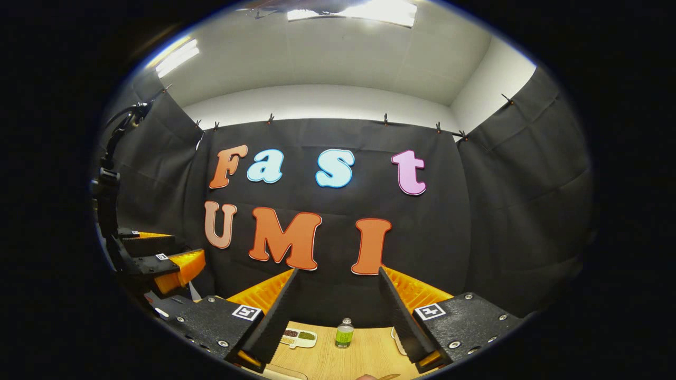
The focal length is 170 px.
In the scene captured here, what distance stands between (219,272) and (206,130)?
1.294m

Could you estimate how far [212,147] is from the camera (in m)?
1.003

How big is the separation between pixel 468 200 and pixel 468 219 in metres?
0.134

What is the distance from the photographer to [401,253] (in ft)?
2.345

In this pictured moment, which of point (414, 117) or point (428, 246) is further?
point (414, 117)

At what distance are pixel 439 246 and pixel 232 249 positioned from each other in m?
1.089

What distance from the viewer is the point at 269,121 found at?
1.044 meters

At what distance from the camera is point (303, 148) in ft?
3.117

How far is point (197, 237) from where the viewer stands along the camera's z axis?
2.561 feet

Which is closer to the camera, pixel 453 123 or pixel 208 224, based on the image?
pixel 208 224

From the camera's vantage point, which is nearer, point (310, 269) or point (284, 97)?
point (310, 269)

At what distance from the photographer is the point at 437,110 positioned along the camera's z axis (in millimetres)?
2397

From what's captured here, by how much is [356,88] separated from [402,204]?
8.639 feet

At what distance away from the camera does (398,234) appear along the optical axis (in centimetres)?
75.1

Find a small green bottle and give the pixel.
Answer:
(344, 333)

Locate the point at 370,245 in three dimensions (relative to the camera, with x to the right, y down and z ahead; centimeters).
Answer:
(14.3, 26.4, 73.6)

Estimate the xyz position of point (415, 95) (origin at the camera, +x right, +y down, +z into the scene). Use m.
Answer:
(1.449, -2.130, 2.467)

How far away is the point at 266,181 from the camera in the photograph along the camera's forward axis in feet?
2.841
